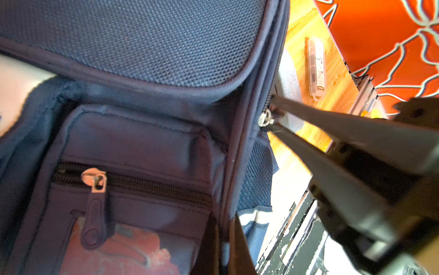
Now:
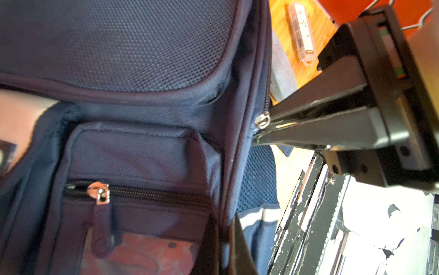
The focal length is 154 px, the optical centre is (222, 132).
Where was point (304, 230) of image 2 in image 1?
[285, 264]
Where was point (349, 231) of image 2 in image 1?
[327, 271]
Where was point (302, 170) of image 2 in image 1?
[294, 202]
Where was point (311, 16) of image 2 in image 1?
[327, 54]
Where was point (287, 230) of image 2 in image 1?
[268, 261]
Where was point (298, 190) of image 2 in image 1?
[286, 221]
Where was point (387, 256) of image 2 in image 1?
out of view
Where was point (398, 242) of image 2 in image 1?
out of view
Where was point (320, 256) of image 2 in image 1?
out of view
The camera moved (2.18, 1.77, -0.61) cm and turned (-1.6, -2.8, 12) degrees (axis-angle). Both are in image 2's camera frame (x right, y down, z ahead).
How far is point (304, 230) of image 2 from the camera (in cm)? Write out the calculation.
Match in image 1: (285, 264)
Lens distortion: small, but non-square pixels can throw off triangulation
Depth ≈ 30.7 cm
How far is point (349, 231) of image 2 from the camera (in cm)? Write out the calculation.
Match in image 1: (327, 271)
Lens distortion: small, but non-square pixels can throw off triangulation
Depth ≈ 34.8 cm
